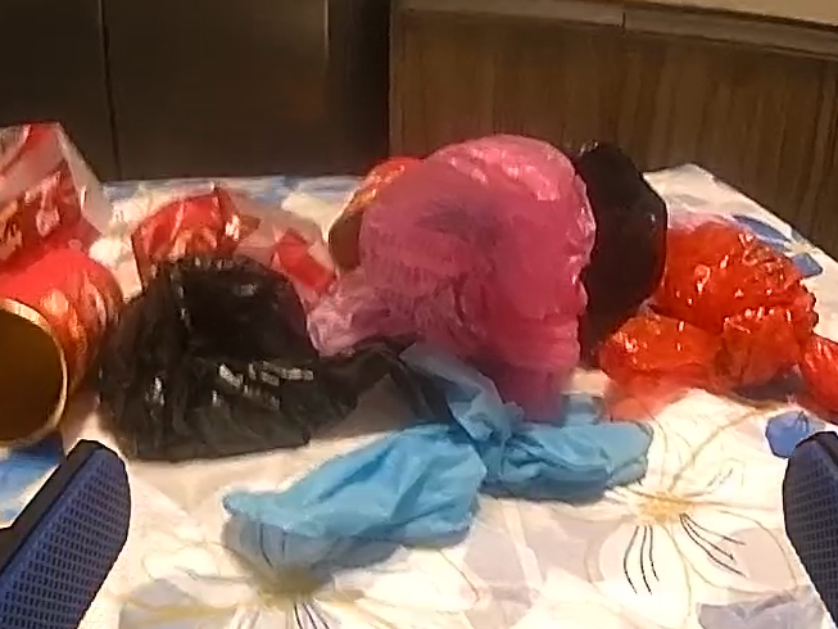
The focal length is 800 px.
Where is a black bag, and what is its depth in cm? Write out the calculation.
Pixel: (227, 358)
Endpoints: (248, 258), (271, 449)
Size in the image = √((271 − 248)² + (449 − 258)²) = 192 px
Real size ≈ 7.4 cm
Depth = focal length × real size ÷ size in the image = 800 × 7.4 ÷ 192 = 30.8 cm
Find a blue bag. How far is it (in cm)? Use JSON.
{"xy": [433, 476], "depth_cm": 26.0}
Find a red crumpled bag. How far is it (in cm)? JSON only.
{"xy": [728, 316], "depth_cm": 33.6}
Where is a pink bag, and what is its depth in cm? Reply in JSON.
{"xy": [478, 243], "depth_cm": 28.1}
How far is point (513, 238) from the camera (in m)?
0.273
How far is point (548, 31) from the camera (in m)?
1.008
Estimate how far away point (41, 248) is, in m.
0.369
